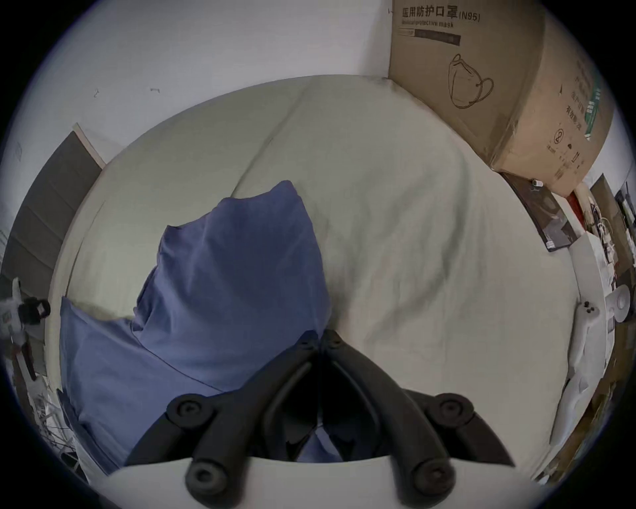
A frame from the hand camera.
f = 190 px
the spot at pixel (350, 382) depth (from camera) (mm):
64
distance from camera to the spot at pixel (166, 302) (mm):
141
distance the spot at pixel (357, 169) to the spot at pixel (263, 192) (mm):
107
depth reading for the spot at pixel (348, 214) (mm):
167
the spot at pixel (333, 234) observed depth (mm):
158
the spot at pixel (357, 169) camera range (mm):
195
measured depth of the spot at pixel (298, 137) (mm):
235
